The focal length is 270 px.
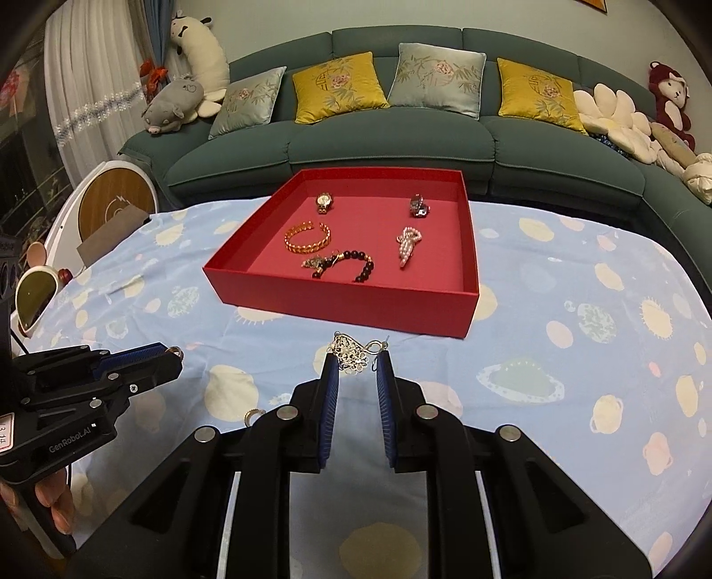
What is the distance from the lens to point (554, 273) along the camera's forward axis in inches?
9.46

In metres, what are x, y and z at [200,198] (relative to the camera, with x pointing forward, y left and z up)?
(1.086, 0.728, 0.421)

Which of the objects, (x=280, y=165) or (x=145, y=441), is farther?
(x=280, y=165)

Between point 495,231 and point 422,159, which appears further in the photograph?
point 422,159

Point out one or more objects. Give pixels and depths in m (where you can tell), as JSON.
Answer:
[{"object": "silver filigree earring", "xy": [352, 352]}, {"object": "mirror", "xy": [34, 299]}, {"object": "cloth", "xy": [579, 356], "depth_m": 0.169}, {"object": "red tray", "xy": [347, 307], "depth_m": 0.212}]

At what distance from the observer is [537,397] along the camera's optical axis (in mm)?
156

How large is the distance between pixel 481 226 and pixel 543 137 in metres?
0.753

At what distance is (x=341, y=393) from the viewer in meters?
0.184

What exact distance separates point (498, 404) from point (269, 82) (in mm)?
1551

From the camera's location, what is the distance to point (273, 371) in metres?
0.202

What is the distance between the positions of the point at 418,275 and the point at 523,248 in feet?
0.452

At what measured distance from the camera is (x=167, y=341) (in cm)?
23.4

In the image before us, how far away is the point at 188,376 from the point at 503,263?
327 mm

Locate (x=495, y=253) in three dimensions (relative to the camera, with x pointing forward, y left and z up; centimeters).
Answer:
(27.2, -15.3, 3.9)

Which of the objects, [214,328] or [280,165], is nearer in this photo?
[214,328]

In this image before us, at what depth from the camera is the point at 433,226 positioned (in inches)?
12.64

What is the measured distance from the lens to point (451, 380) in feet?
0.594

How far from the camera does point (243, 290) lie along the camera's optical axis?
23.5cm
